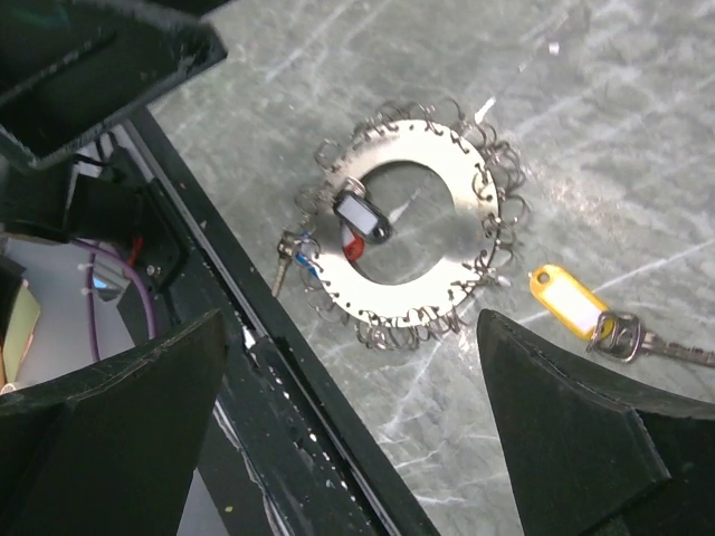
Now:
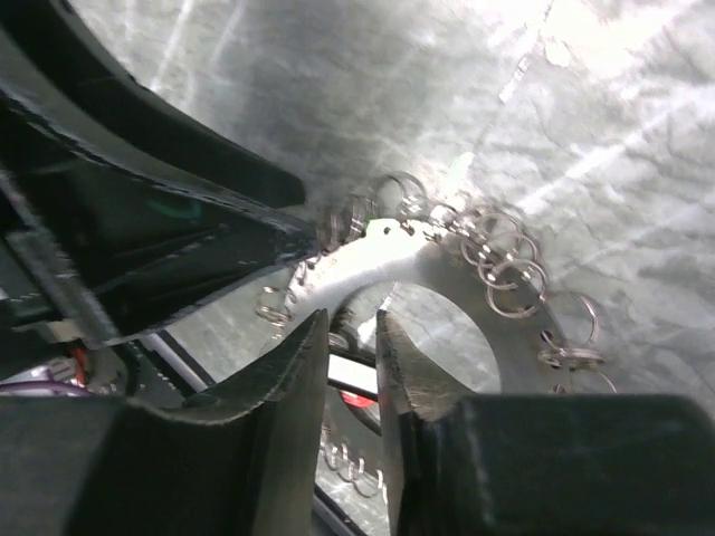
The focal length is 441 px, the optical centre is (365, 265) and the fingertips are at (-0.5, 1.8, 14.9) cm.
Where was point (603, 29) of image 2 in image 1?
[579, 38]
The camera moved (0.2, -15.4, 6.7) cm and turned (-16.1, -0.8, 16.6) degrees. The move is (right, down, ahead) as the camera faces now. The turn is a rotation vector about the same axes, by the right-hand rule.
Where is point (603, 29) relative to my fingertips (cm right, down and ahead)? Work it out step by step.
Same point in image 1: (579, 38)
Lens distortion: small
Without the rotation = (579, 38) rotated by (16.1, 0.8, -16.6) degrees = (527, -226)
Shift in y = -226 - 29 = -255 px
Pixels from centre = -226 - 265 = -491 px
Depth = (focal length * move down - pixels from centre * move ahead) / shift = (441 * (-15.4) - (-491) * 6.7) / (-255) = (-6791.4 - (-3289.7)) / (-255) = -3501.7 / (-255) = 13.7 cm
Right of the camera ≈ 7.5 cm
Down from the camera ≈ -7.5 cm
Offset = (right, down, depth) - fingertips = (7.5, -7.5, 13.7) - (-0.5, 1.8, 14.9) = (8.0, -9.3, -1.2) cm
Is that point where the fingertips would close? no
